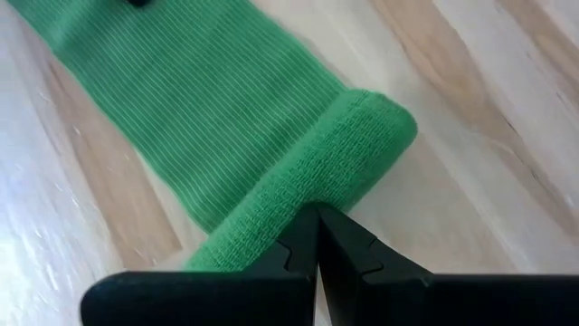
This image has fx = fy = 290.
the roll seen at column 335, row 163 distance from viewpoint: 111 mm.
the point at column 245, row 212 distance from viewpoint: 117 mm.
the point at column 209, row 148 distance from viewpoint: 146 mm.
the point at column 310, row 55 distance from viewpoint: 152 mm.
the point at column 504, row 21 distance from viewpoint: 149 mm.
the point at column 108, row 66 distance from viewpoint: 160 mm.
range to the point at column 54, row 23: 166 mm.
